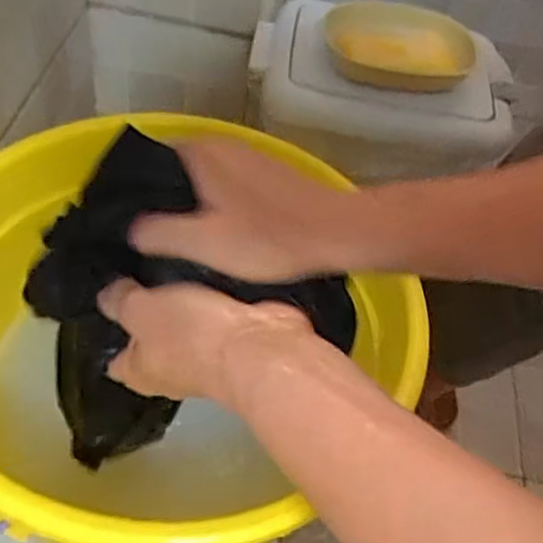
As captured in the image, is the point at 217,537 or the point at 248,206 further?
the point at 217,537

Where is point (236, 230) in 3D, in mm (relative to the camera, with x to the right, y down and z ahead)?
(-16, -19, 320)

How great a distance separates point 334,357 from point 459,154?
411 mm

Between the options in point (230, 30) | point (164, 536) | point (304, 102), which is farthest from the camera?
point (230, 30)

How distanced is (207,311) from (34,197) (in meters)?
0.32

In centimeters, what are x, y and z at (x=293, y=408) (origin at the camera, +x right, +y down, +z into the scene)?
(0.9, 5.5, 27.9)

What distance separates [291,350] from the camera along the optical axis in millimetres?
303

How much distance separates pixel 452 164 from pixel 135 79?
399 mm

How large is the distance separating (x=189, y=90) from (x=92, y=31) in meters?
0.13

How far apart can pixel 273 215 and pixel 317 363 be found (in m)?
0.07

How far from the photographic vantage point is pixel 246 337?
0.30 m

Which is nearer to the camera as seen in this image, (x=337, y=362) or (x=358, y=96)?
(x=337, y=362)

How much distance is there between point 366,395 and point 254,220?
3.73 inches

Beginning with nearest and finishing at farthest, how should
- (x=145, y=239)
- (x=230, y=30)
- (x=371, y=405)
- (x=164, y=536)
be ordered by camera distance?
1. (x=371, y=405)
2. (x=145, y=239)
3. (x=164, y=536)
4. (x=230, y=30)

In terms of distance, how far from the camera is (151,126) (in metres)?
0.59

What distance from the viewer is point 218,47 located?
78.2 centimetres

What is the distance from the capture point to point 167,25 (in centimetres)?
76.9

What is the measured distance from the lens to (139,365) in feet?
1.08

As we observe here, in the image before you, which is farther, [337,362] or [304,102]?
[304,102]

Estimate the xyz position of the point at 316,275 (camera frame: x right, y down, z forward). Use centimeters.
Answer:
(2.2, 0.2, 33.2)

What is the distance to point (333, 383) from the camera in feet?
0.96

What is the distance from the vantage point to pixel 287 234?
12.79 inches

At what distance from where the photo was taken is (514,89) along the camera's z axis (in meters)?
1.12
